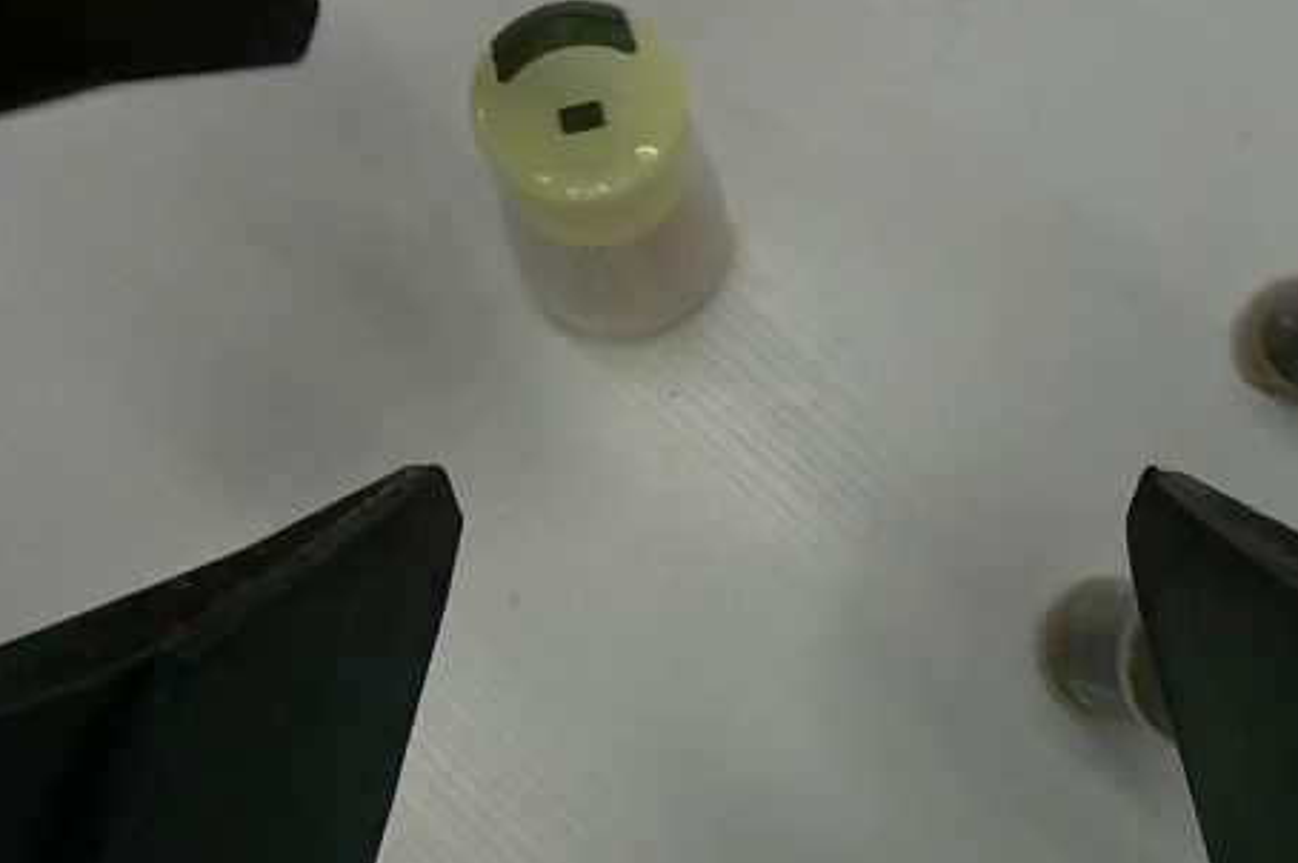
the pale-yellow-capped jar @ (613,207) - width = 43 mm
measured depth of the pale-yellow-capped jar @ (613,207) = 237 mm
